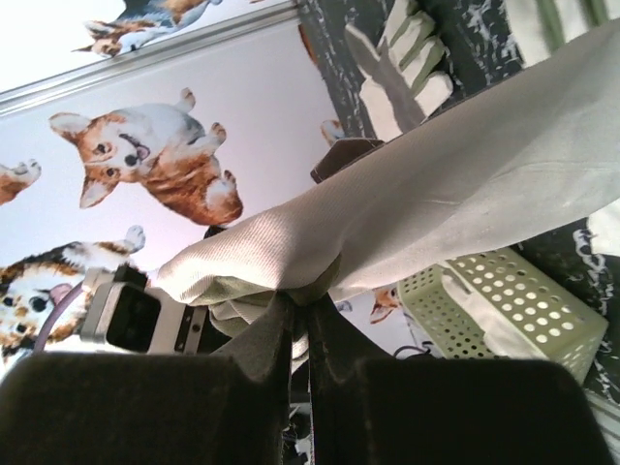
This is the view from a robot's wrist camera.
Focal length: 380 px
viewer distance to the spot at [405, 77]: 509 millimeters
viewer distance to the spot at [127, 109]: 821 millimeters
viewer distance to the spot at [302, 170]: 905 millimeters
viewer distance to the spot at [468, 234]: 149 millimeters
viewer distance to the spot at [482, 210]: 139 millimeters
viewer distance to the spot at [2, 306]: 786 millimeters
